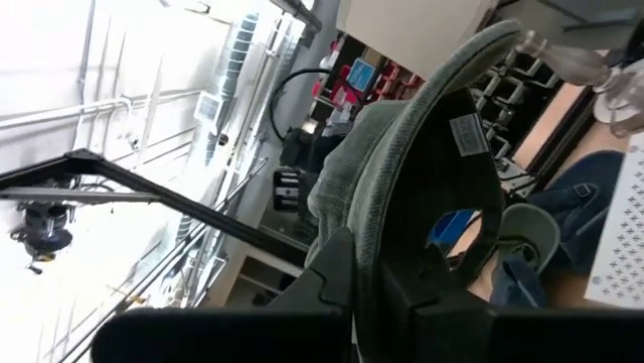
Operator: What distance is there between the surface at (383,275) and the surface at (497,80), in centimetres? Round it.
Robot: 252
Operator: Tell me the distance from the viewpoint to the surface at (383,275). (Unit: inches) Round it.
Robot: 3
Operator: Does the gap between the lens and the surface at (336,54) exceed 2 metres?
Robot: Yes
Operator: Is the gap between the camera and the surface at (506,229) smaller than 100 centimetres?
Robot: Yes
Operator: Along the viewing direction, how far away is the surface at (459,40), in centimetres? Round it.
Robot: 50
